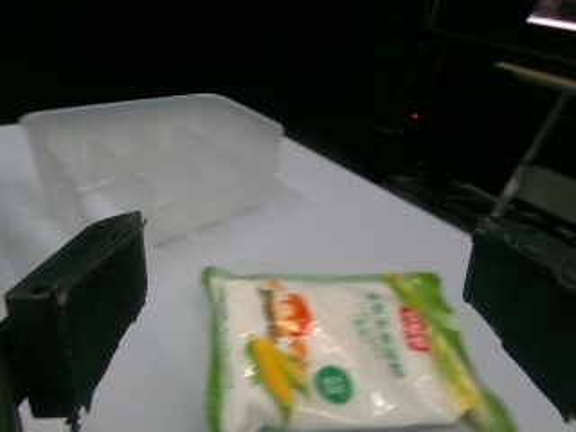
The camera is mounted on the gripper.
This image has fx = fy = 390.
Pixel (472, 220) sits 1.870 m from the camera.
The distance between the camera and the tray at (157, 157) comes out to 0.410 m.
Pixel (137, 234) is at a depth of 0.079 m.
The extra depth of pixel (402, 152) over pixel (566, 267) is 2.027 m.
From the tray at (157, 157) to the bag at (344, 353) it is 0.276 m.
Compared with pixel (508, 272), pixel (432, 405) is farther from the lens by 0.181 m.
